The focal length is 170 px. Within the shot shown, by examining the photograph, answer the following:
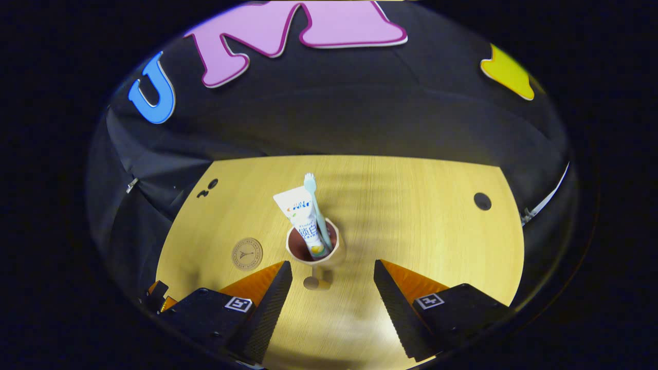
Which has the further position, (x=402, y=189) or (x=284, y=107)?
(x=402, y=189)

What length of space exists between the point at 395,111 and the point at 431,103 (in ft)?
0.246

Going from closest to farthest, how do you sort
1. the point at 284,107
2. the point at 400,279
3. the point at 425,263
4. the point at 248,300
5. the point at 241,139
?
the point at 248,300 < the point at 400,279 < the point at 425,263 < the point at 284,107 < the point at 241,139

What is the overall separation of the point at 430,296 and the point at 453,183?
14.56 inches

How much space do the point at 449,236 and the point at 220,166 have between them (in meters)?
0.816

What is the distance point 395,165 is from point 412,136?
105 mm

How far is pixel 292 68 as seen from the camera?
19.6 centimetres

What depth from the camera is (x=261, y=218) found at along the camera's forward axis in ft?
1.240

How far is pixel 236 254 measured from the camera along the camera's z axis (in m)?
0.319

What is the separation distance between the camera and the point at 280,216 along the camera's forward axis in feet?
1.219

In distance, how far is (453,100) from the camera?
19.2 centimetres

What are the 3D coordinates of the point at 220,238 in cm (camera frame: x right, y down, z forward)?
(-29.2, 14.8, 35.7)

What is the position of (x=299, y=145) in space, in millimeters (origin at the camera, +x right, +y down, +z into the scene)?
(-78, -134, 419)

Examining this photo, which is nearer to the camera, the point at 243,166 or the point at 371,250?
the point at 371,250

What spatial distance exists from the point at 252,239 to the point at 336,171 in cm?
28.5

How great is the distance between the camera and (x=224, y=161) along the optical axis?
61.4cm

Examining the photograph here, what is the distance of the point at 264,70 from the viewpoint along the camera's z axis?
196 millimetres

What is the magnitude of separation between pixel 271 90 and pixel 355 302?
45.6cm

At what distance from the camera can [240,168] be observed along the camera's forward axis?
1.768 ft

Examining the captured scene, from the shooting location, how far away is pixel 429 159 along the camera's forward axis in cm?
38.4

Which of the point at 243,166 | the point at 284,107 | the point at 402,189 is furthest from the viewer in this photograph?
the point at 243,166

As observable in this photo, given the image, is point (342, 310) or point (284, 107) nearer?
point (342, 310)

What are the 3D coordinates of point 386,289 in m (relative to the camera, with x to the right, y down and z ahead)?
(0.042, 0.083, 0.096)
